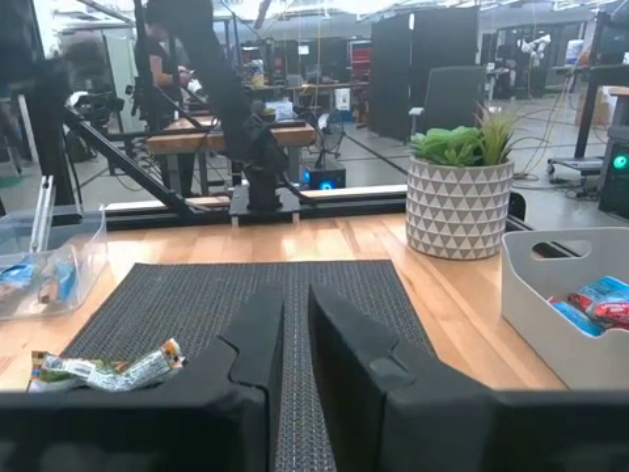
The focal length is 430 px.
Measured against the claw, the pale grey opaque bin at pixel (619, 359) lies right.
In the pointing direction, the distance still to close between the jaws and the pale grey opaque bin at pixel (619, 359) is 135 mm.
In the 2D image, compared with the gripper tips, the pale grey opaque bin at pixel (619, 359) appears lower.
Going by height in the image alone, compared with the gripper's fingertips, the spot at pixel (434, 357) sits lower.
